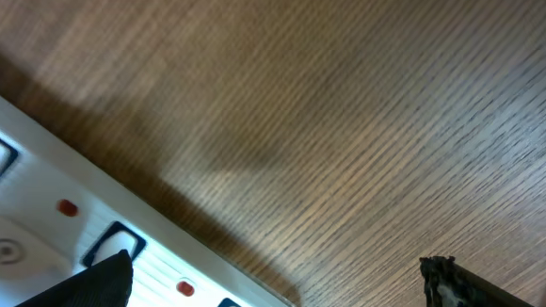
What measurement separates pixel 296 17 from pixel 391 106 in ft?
0.172

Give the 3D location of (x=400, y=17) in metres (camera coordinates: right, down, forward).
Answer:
(0.049, -0.052, 0.116)

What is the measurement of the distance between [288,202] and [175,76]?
71mm

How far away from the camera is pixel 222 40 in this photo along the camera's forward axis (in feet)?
0.389

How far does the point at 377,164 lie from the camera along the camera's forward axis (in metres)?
0.132

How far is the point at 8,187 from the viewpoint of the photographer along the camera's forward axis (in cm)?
11.0

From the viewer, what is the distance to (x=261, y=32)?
11.8cm

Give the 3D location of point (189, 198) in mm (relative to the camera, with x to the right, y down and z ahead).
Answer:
(-37, 20, 137)

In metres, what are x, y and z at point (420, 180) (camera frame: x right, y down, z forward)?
(0.066, 0.012, 0.134)

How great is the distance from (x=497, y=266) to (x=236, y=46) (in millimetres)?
162

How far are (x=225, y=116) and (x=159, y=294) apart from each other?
0.078 meters

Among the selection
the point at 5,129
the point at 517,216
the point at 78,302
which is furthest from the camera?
the point at 517,216

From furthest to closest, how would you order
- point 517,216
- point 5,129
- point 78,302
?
1. point 517,216
2. point 5,129
3. point 78,302

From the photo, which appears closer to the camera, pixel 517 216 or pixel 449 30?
pixel 449 30

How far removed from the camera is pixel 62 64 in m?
0.121

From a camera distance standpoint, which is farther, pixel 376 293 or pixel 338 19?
pixel 376 293

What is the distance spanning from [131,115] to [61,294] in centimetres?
7.7

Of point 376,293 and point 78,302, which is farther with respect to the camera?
point 376,293

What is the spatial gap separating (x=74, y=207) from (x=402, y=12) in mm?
144

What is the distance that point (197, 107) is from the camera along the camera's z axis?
4.96 inches

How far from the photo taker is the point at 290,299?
0.152m

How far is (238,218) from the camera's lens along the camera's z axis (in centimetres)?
13.9

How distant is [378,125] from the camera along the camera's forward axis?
0.419ft
